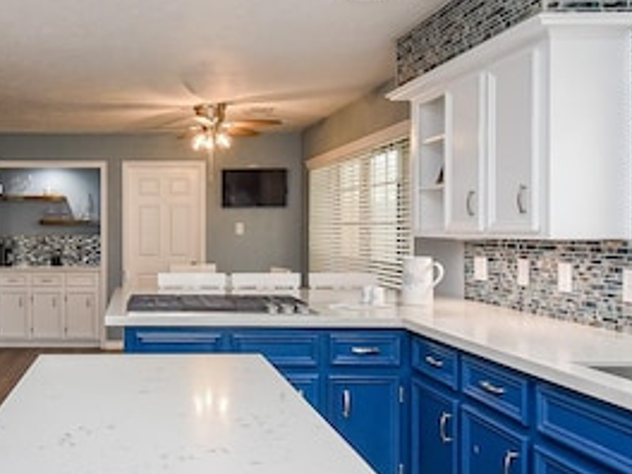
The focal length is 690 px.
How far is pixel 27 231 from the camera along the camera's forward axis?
26.3 ft

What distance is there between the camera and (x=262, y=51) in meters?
4.52

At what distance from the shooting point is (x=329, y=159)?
282 inches

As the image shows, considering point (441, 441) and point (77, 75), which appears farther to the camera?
point (77, 75)

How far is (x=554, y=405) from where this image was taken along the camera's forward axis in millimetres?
2409

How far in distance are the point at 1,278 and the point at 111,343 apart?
1506 millimetres

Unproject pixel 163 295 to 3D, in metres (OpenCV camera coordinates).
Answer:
(-0.92, 0.35, 4.06)

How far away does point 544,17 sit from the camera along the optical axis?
2935 millimetres

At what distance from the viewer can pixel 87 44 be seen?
13.4ft

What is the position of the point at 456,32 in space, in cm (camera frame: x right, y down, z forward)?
(66, -104, 382)

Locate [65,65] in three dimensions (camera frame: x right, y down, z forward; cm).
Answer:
(-174, -120, 458)

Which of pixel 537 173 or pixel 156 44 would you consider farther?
pixel 156 44

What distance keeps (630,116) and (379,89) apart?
9.61 feet

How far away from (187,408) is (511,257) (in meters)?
2.59

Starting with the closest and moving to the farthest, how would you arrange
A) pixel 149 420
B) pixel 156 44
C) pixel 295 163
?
1. pixel 149 420
2. pixel 156 44
3. pixel 295 163

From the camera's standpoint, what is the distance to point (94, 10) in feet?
11.4

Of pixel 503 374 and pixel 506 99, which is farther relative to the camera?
pixel 506 99

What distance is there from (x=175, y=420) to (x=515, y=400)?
4.97 ft

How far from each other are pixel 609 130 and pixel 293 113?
422 cm

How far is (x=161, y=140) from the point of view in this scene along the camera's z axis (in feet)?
25.8

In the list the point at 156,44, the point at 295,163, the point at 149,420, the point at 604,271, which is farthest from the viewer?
the point at 295,163

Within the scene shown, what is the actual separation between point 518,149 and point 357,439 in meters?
1.50

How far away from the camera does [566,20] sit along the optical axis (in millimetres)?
2949
